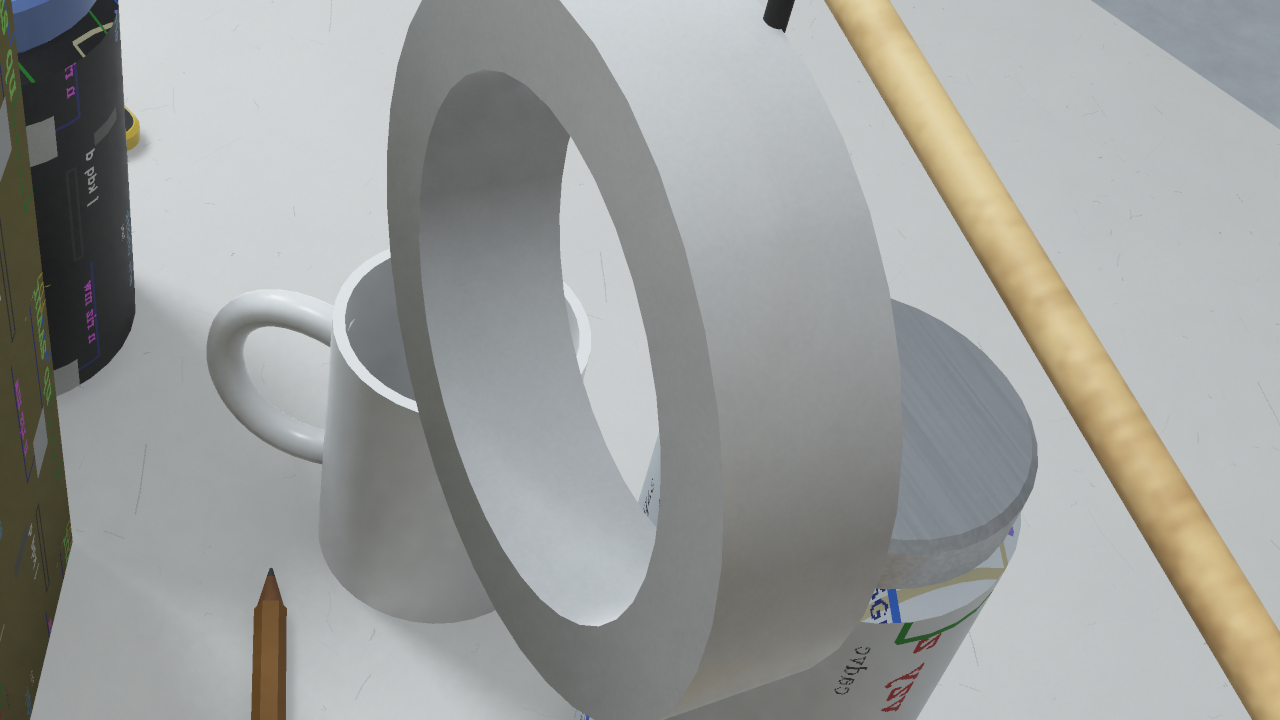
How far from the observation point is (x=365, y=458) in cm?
38.9

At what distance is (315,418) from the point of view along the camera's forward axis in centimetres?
47.1

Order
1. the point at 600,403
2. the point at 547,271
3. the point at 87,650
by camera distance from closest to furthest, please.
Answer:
the point at 547,271
the point at 87,650
the point at 600,403

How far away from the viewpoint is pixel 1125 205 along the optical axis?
631 mm

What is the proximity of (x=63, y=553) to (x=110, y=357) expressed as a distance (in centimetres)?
7.4

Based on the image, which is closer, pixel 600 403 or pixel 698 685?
pixel 698 685

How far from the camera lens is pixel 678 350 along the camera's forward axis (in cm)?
16.9

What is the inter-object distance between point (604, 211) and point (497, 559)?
340 mm

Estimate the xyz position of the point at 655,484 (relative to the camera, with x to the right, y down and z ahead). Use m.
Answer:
(0.003, 0.026, 0.324)

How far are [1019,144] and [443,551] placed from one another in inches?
13.77

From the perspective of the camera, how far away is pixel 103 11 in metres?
0.40

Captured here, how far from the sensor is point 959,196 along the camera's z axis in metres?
0.15

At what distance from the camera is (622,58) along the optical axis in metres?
0.17

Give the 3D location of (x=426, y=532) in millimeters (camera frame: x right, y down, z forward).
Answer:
(-55, 45, 399)

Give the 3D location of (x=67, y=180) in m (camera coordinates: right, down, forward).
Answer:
(-0.149, -0.047, 0.403)

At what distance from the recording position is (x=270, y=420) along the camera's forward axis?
432 millimetres

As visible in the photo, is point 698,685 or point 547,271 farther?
point 547,271

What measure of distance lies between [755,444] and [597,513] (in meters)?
0.08

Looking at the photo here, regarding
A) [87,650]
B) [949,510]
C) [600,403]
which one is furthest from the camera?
[600,403]

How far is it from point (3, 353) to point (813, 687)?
0.18 metres

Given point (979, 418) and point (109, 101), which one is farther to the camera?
point (109, 101)

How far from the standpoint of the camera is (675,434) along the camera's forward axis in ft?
0.57
